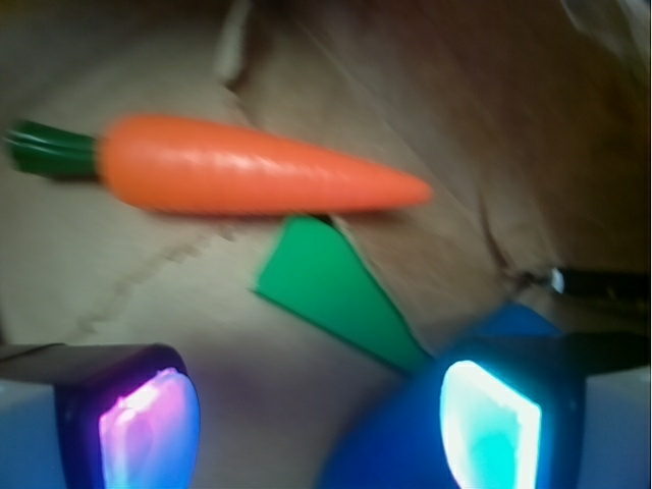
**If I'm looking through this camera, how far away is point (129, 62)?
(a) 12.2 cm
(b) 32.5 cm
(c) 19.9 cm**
(a)

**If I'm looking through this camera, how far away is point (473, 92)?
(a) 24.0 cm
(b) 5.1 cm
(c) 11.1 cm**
(c)

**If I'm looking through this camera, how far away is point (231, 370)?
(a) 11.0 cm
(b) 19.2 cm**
(a)

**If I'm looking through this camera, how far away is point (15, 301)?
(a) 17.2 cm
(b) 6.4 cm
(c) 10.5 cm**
(c)

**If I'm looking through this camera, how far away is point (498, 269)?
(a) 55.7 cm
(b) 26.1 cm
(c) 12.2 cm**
(c)

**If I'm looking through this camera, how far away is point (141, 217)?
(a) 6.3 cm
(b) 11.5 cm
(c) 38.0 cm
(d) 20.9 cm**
(b)

